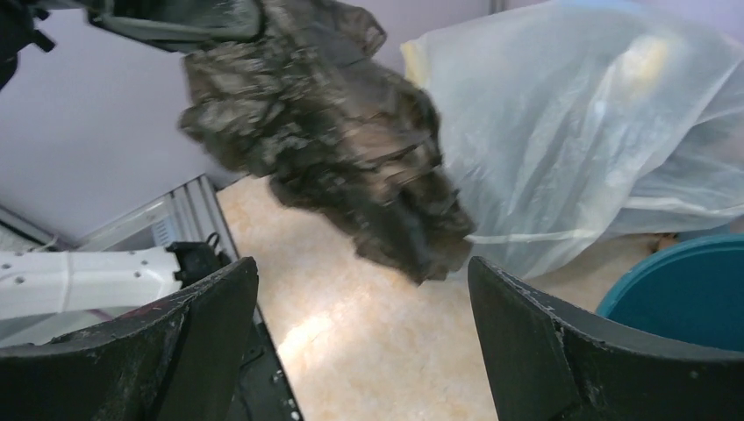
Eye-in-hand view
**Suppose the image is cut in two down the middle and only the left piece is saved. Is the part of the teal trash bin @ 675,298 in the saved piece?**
no

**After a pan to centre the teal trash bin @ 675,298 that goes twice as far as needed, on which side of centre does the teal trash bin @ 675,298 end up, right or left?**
left

